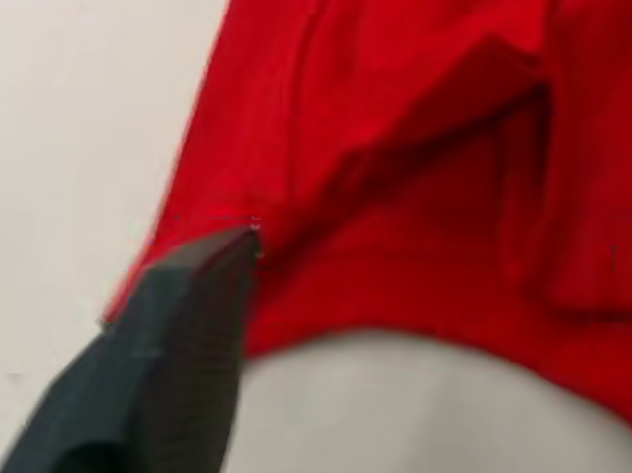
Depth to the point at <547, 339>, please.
approx. 12.3 centimetres

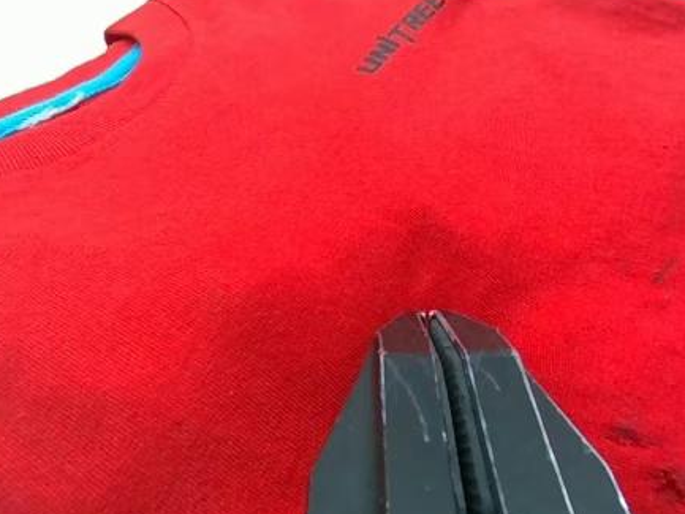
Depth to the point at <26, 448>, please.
approx. 8.6 centimetres

